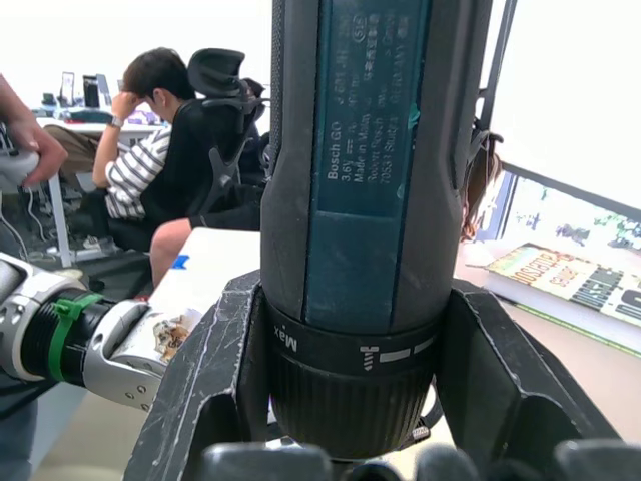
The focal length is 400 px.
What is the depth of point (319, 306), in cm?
6.7
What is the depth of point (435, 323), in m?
0.07
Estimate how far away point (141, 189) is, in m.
1.39
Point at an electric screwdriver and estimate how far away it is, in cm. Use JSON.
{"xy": [375, 77], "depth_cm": 5.7}
